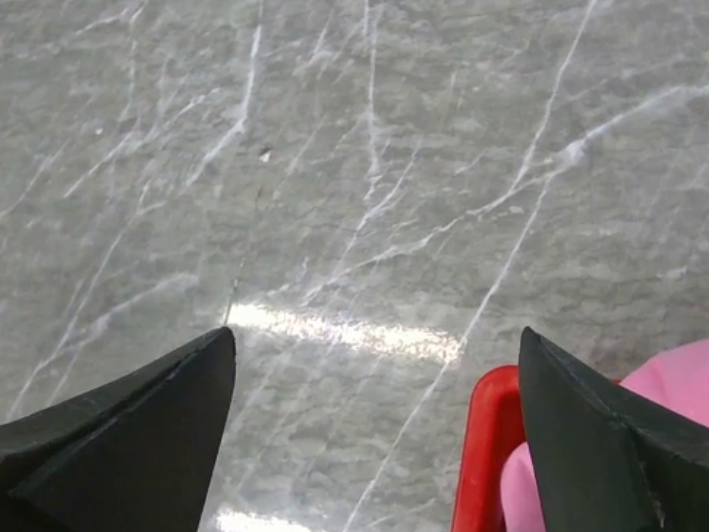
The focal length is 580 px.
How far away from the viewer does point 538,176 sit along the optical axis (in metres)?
0.38

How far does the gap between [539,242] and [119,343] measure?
1.071ft

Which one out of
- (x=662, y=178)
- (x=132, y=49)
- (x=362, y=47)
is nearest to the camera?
(x=662, y=178)

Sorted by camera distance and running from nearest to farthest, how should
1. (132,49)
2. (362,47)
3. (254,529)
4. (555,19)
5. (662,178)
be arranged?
(662,178)
(254,529)
(555,19)
(362,47)
(132,49)

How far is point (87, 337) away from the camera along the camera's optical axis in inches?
18.65

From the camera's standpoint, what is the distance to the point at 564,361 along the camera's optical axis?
0.381 feet

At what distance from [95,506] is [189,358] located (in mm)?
43

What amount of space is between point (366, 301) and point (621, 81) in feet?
0.76

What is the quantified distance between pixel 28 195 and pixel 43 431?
527 millimetres

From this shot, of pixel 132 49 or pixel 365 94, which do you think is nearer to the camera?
pixel 365 94

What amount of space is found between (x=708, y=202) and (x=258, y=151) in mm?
325

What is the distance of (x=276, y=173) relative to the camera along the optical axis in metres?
0.46

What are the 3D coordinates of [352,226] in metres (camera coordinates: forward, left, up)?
(0.420, 0.001, 0.029)

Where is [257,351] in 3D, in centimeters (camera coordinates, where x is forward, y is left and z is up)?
(41.8, 6.9, -6.1)

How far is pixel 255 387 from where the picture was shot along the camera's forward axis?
41.1 centimetres

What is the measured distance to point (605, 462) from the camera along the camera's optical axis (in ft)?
0.28

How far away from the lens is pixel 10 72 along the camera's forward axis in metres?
0.60

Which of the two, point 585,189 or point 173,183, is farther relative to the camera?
point 173,183

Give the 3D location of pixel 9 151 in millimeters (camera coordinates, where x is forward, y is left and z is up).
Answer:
(566, 326, 108)

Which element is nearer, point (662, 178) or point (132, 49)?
point (662, 178)

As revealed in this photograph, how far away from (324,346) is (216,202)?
6.03 inches

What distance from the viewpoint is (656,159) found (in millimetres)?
359

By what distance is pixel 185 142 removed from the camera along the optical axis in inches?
19.50
